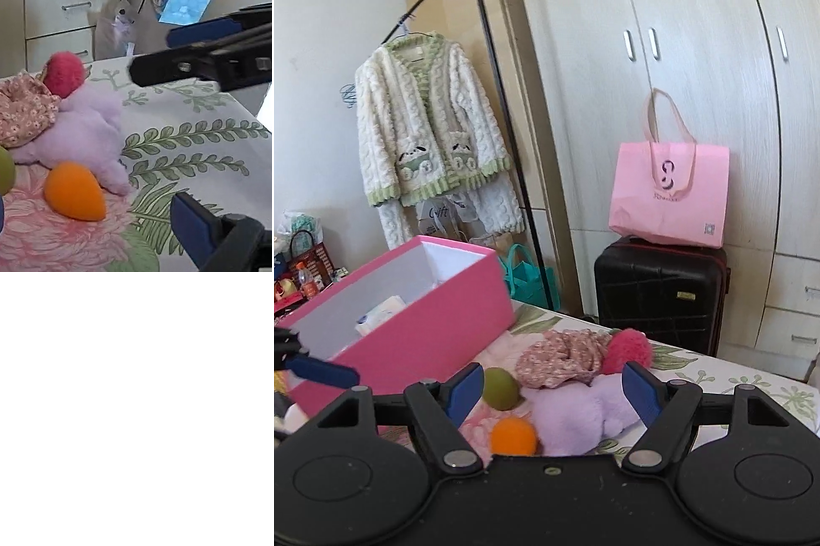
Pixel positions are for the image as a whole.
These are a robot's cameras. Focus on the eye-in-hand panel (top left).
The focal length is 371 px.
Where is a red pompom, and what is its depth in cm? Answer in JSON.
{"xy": [62, 73], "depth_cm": 35.8}
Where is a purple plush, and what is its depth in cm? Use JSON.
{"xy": [80, 128], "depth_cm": 31.5}
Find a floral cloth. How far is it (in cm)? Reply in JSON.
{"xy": [10, 114], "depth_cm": 31.2}
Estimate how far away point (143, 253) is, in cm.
26.6
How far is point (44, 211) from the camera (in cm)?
29.0
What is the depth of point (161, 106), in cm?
40.7
